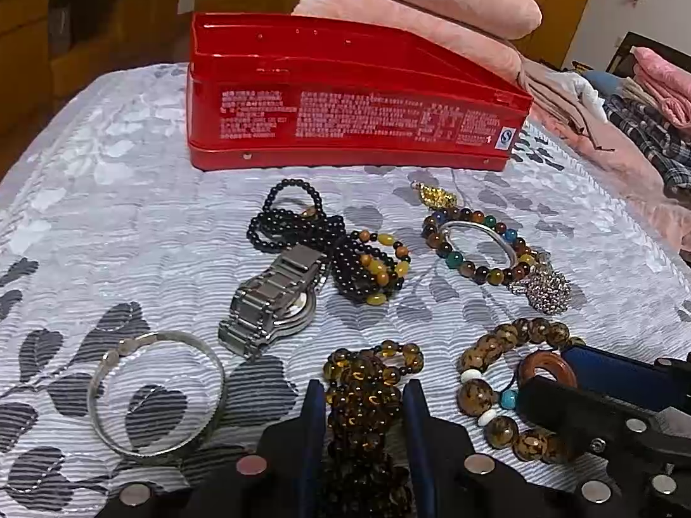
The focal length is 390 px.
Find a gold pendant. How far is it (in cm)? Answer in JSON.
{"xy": [431, 195], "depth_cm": 23.1}
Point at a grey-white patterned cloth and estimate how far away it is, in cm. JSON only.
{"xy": [100, 241], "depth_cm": 14.9}
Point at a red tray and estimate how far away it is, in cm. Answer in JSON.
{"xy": [279, 89], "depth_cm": 18.6}
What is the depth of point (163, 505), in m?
0.07
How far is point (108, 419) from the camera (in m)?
0.10
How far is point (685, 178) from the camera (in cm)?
78.3
